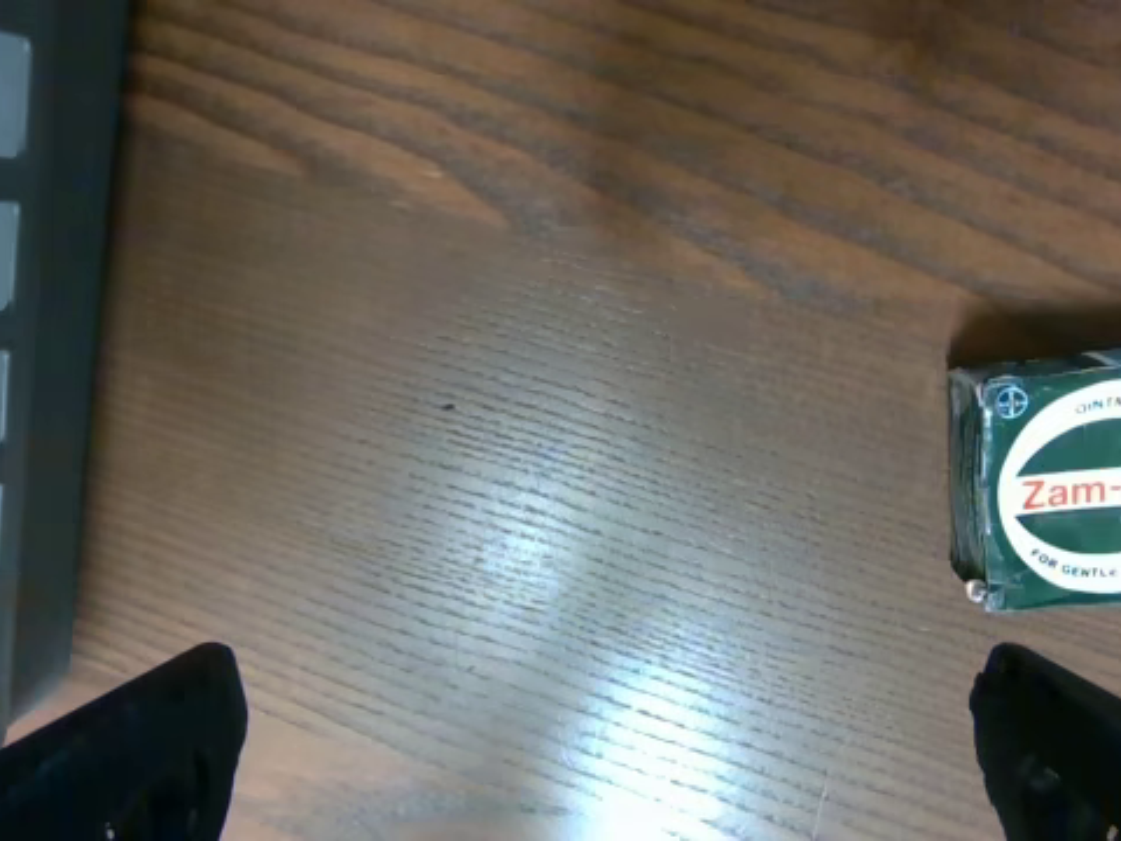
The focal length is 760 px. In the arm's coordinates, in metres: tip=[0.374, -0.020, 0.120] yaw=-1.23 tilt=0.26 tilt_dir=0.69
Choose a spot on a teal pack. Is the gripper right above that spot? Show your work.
Teal pack: pixel (1096, 435)
Spot straight below the gripper: (637, 446)
Gap right in the picture ≈ 0.113 m
Gap up in the picture ≈ 0.014 m
Picture right, in the arm's axes = (cos(yaw), sin(yaw)) = (cos(-1.23), sin(-1.23)) = (0.334, -0.942)
Picture up, in the arm's axes = (-sin(yaw), cos(yaw)) = (0.942, 0.334)
Move = gap right * picture right + gap up * picture up = 0.113 * (0.334, -0.942) + 0.014 * (0.942, 0.334) = (0.051, -0.102) m
Goal = tip + move = (0.374, -0.020) + (0.051, -0.102) = (0.425, -0.122) m
Length of the move = sqrt(0.051^2 + (-0.102)^2) = 0.114 m
Lined up (within 0.02 m)? 0.114 >= 0.02, so no
